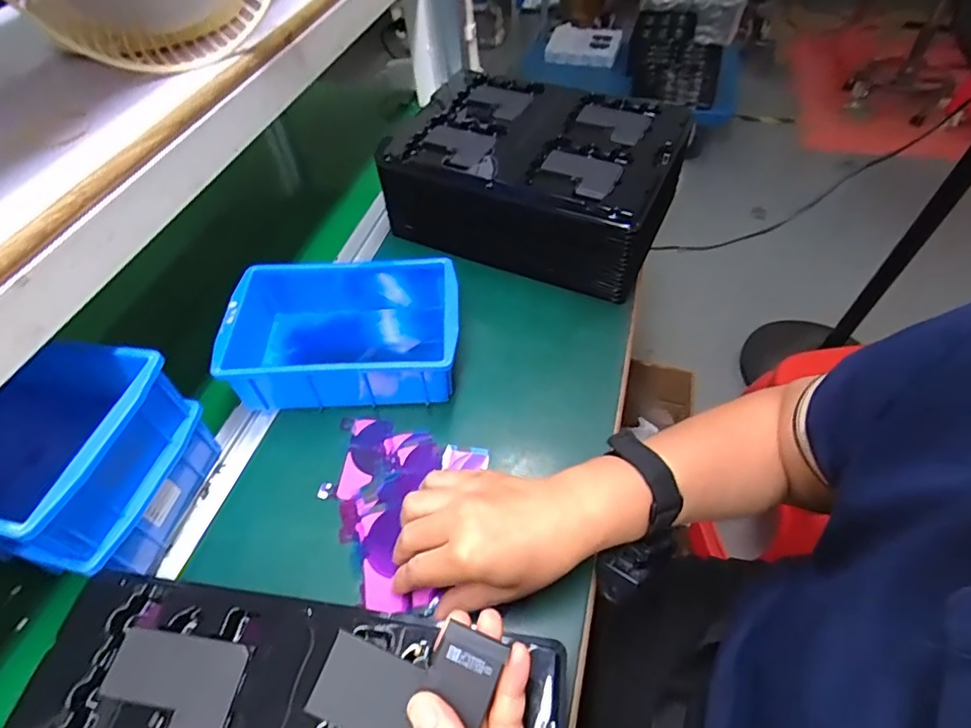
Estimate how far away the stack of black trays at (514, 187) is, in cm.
61.4
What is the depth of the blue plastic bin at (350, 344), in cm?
49.6
